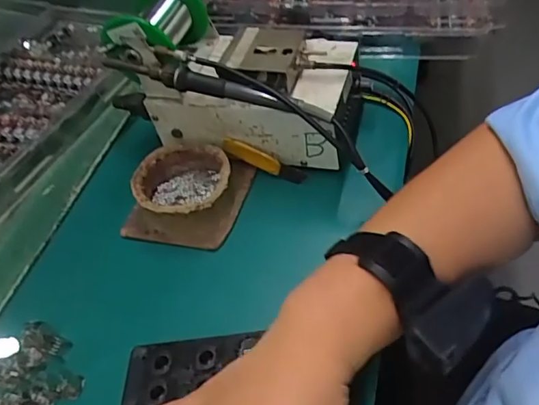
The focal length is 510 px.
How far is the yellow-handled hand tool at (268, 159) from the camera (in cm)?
47.7
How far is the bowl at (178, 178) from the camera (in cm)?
45.8
